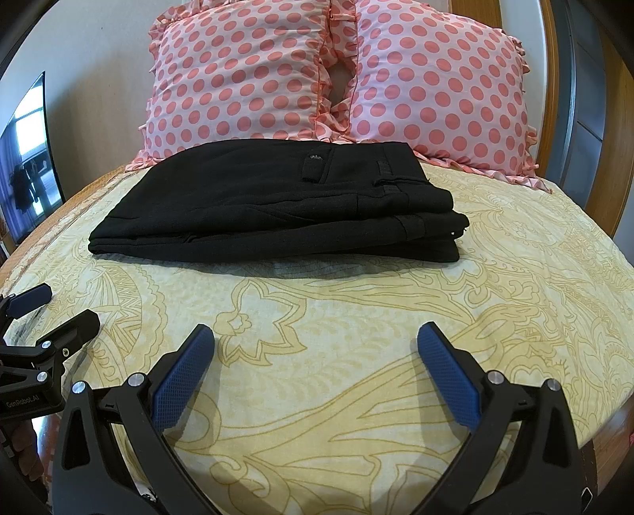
Query: Which would the camera see as farther away: pixel (489, 134) or pixel (424, 425)?
Result: Pixel (489, 134), it's more distant.
Query: Estimate the true distance between pixel (393, 419) and pixel (507, 151).
Result: They're about 48.5 cm apart.
Query: What's the depth of pixel (393, 419) in this frame?
Result: 8.0 cm or so.
Query: quick q: pixel (149, 182) under 10 cm from the cam?
Result: no
Query: how far is pixel (424, 425) from pixel (149, 182) in real life
Result: Best guess: 32.0 cm.
Query: Work out whether pixel (185, 220) or pixel (175, 379) is the more distant one.
Result: Looks like pixel (185, 220).
Query: depth from camera for pixel (507, 151)
Result: Roughly 32.1 cm from the viewpoint.
